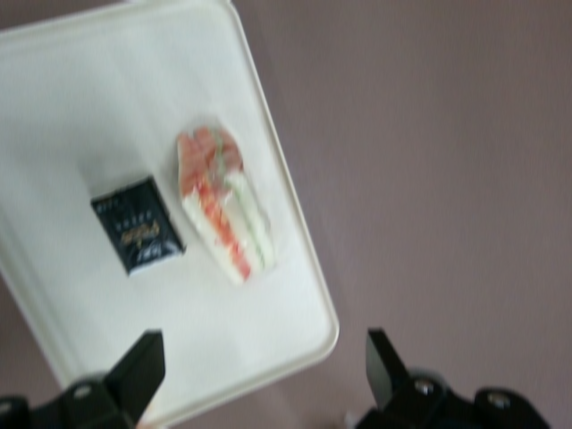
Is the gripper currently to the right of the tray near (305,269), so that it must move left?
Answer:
nope
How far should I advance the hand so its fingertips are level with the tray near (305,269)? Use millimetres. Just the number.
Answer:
206
